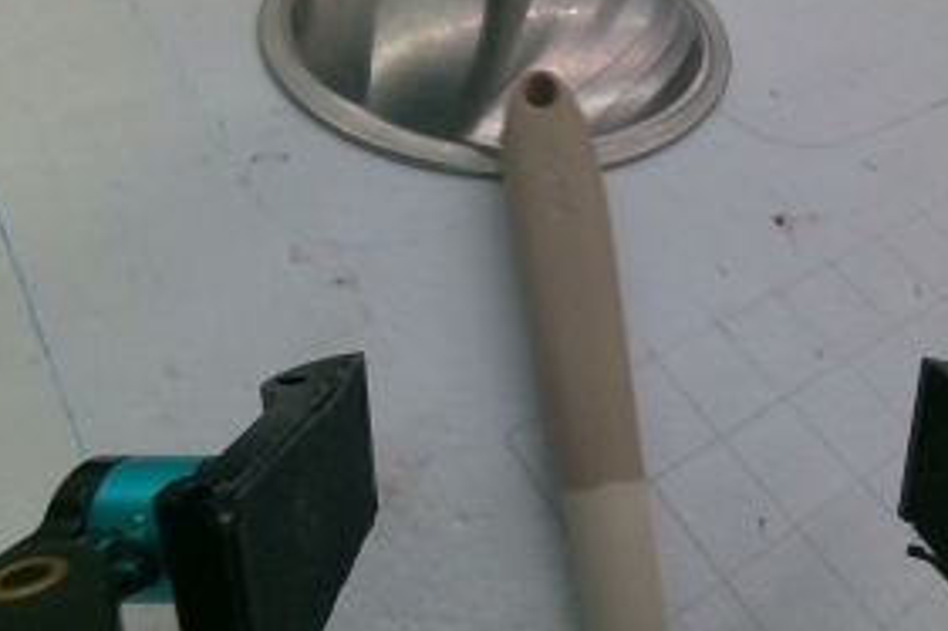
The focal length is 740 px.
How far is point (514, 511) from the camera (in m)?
0.143
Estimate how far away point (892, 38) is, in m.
0.261
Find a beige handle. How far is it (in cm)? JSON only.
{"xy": [548, 153], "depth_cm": 18.4}
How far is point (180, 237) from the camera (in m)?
0.173
